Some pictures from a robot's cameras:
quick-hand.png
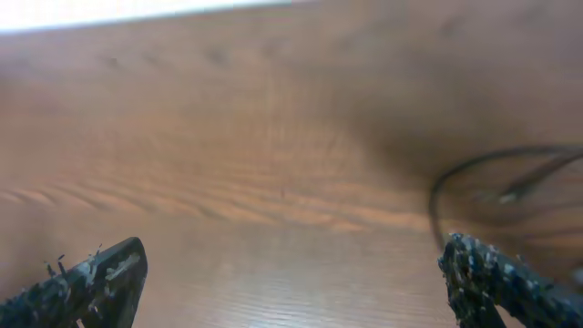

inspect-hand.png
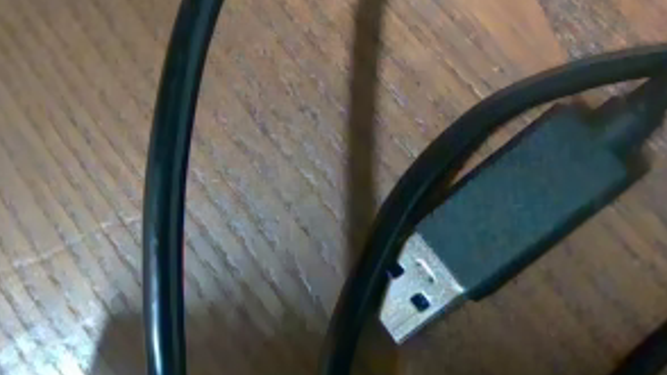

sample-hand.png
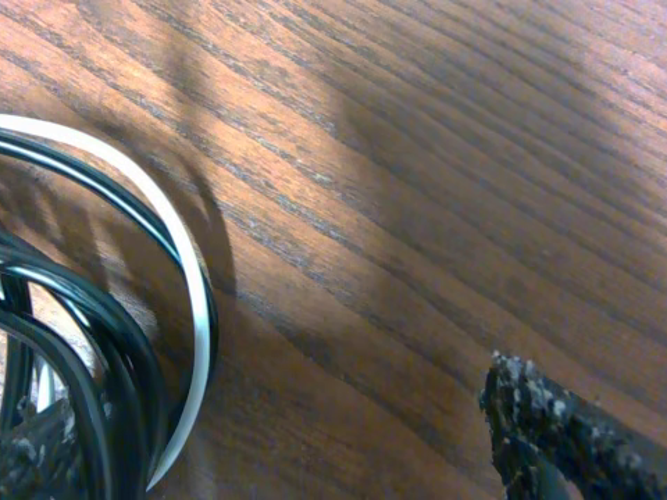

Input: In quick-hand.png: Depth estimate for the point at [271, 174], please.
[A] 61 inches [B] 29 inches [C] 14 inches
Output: C
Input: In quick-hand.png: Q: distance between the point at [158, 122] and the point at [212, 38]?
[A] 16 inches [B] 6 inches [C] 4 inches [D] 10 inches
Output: B
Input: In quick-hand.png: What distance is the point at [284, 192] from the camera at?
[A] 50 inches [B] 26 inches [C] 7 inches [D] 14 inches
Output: D
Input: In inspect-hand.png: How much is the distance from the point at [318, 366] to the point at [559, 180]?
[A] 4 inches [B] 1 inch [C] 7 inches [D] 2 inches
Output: D
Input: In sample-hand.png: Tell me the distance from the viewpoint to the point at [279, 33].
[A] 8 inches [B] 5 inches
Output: B
